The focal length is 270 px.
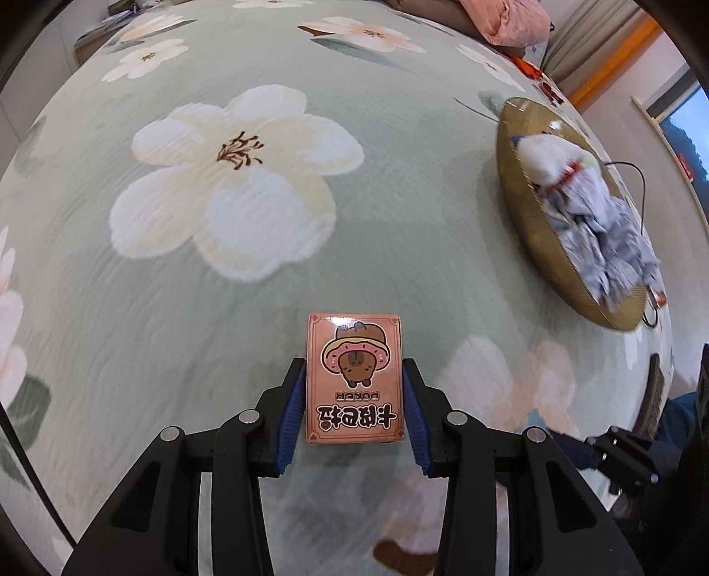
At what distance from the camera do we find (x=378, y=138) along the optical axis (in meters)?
0.20

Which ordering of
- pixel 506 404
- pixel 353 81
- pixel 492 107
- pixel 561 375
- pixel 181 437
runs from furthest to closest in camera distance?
pixel 492 107
pixel 353 81
pixel 561 375
pixel 506 404
pixel 181 437

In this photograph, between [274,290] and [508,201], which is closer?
[274,290]

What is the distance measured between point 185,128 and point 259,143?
73 millimetres

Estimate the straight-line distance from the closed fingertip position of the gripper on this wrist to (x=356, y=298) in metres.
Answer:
0.04

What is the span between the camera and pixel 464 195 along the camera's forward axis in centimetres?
21.1

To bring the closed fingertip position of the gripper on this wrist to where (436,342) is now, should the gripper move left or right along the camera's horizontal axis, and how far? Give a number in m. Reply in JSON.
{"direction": "right", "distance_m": 0.053}

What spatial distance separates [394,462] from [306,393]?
7.9 cm

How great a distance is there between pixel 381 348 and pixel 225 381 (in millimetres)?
83

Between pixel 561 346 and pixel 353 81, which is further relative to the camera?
pixel 353 81

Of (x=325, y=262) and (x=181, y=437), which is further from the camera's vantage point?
(x=325, y=262)

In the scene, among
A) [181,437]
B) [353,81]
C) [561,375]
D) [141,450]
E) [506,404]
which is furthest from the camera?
[353,81]

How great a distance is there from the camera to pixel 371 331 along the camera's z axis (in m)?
0.12

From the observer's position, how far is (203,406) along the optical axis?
11.9cm

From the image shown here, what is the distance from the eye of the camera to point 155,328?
12.3cm

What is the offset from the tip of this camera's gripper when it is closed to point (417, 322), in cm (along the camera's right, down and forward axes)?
(4.1, -1.9, 3.4)

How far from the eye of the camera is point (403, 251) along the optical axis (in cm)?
17.7

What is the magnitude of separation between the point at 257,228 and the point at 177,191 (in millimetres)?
68

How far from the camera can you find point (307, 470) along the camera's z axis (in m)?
0.12

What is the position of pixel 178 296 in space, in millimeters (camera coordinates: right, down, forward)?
(-97, 0, 131)

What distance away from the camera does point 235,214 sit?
154 millimetres

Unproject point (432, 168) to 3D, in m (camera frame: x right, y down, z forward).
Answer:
(0.070, -0.111, 0.211)

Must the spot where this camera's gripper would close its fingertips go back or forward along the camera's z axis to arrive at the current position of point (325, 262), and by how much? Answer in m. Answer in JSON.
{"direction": "forward", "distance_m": 0.030}

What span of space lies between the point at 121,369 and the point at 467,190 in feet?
0.95

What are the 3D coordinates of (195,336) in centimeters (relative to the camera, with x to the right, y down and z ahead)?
(-8.4, 2.1, 12.9)

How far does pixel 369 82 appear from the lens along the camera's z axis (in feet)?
0.78

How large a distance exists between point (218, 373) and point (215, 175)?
0.425ft
